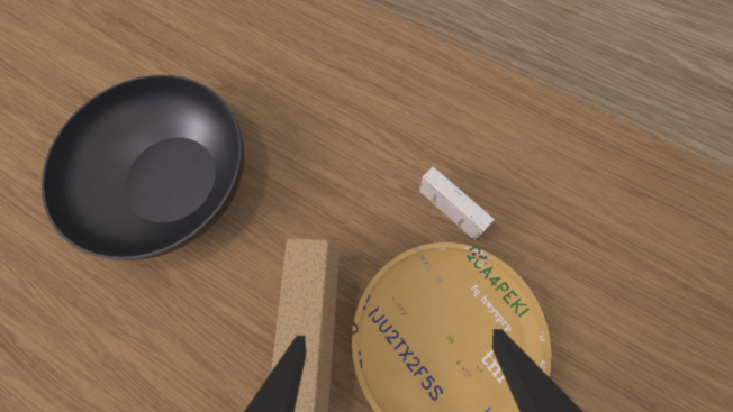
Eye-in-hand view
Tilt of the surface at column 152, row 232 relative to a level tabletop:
30°
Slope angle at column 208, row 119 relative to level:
39°
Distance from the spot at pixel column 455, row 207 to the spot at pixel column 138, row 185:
307 millimetres
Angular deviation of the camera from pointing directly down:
16°
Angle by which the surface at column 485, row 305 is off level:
0°
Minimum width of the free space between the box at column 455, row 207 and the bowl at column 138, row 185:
159 millimetres
